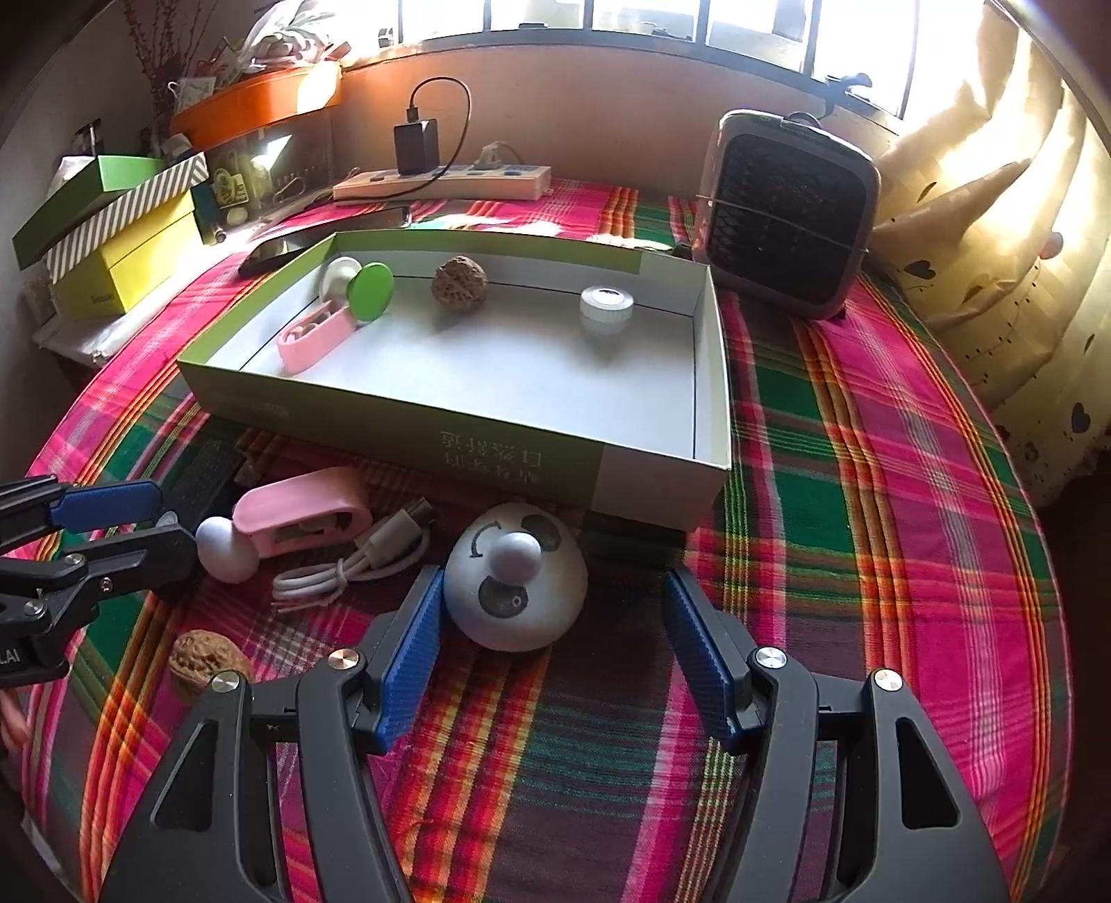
Left or right: which direction should I push the pink case at x=318, y=509 to widen its gap from the photo's centre line?
left
If the gripper were lined up over the walnut at x=460, y=280 but meant to reach the small heater at x=789, y=196, which way should it shift in the image, right or left?
right
If a zoomed-in crop is centered on the small heater at x=789, y=196 and I want it on the walnut at x=460, y=280 instead, which way do I slide the crop, right or left?
left
First claim: the white round gadget at x=514, y=575 is not nearer the camera than the walnut at x=460, y=280. Second claim: the walnut at x=460, y=280 is not nearer the camera than the white round gadget at x=514, y=575. Which is mistaken, the second claim or the first claim?
the first claim
